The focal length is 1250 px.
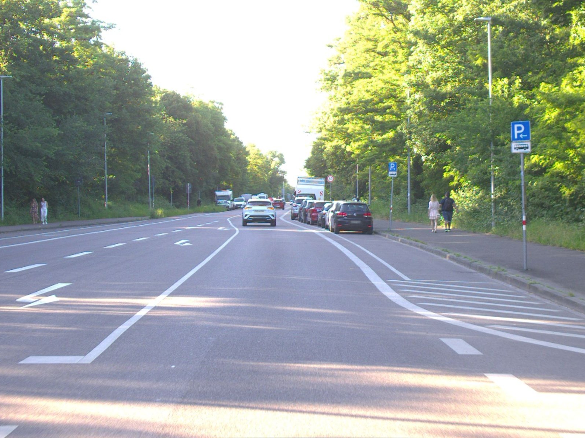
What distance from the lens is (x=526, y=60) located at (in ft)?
180

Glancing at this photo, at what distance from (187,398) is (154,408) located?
56 centimetres

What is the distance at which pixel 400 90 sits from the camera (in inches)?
2978

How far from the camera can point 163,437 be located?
8.00m

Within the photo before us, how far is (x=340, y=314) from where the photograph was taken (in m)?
16.4

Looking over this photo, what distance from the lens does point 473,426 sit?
857 centimetres

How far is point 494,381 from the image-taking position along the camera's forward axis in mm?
10730

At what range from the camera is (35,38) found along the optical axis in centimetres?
7824

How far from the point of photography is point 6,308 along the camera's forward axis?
55.1 ft

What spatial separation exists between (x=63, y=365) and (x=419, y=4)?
63.8 m

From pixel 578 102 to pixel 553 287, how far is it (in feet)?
75.4

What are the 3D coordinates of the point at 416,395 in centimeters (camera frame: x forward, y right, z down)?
(993, 98, 139)

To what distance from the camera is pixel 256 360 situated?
12.0m

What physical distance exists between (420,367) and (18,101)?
220ft

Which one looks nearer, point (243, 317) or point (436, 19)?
point (243, 317)

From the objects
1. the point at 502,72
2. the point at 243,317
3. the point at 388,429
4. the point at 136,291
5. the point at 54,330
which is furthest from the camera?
the point at 502,72

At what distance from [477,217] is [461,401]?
48.7 metres

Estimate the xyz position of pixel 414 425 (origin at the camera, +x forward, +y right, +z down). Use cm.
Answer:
(863, 84, 141)

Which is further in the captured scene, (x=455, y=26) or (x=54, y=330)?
(x=455, y=26)

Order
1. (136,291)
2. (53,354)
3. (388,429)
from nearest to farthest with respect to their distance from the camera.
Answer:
(388,429)
(53,354)
(136,291)

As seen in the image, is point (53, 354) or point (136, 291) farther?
point (136, 291)

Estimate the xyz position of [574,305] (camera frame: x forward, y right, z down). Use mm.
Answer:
(19457, 4392, 1337)

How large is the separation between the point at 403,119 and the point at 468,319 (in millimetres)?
60367
